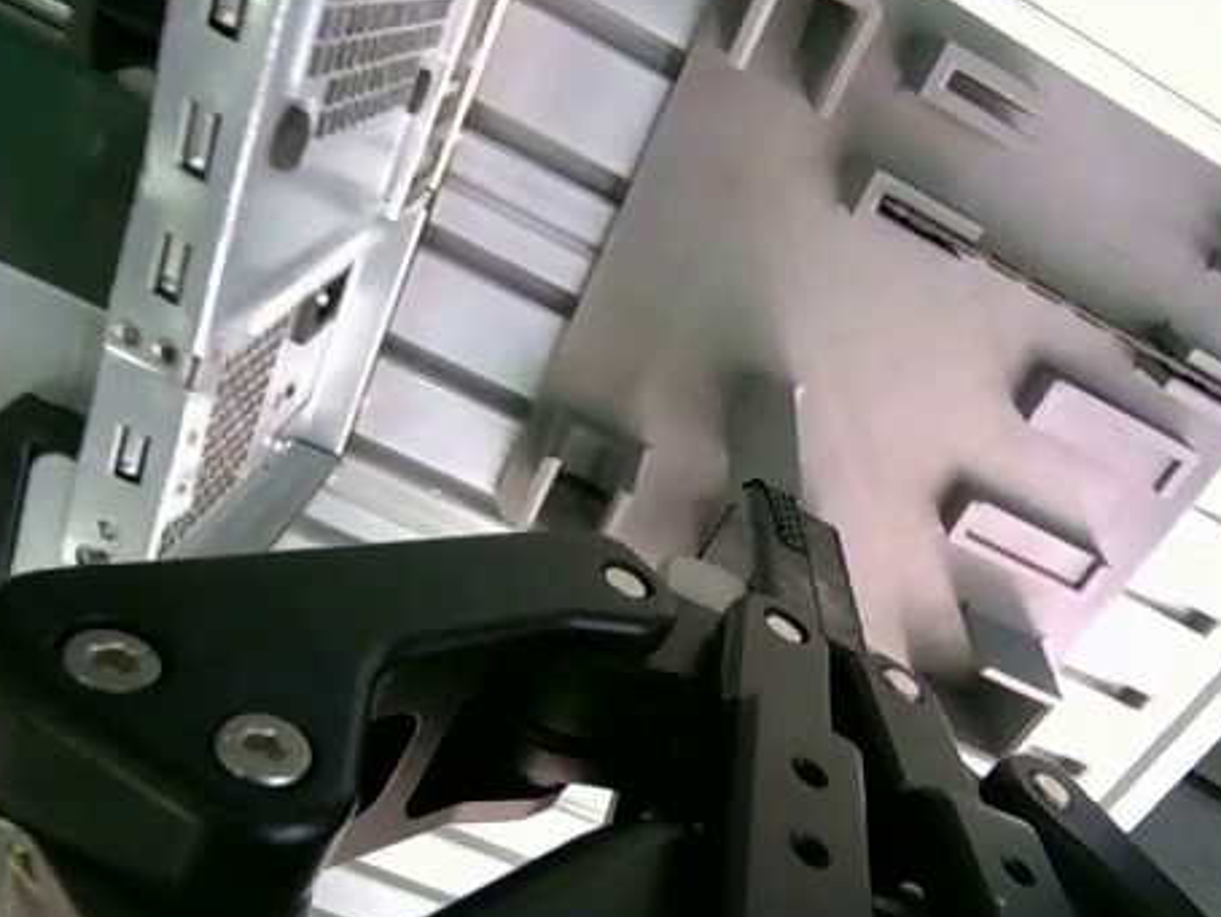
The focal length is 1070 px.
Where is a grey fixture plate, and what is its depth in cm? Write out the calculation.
Pixel: (738, 272)
Edge pixels: (635, 178), (1181, 512)
Span in pixels = sqrt((1181 - 635)^2 + (512 - 178)^2) = 640 px
Real span: about 21.5 cm
Distance from the camera = focal length * real span / span in pixels = 1070 * 21.5 / 640 = 35.9 cm
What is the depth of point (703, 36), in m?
0.30
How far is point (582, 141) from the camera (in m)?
0.32
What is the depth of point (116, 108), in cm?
28.3
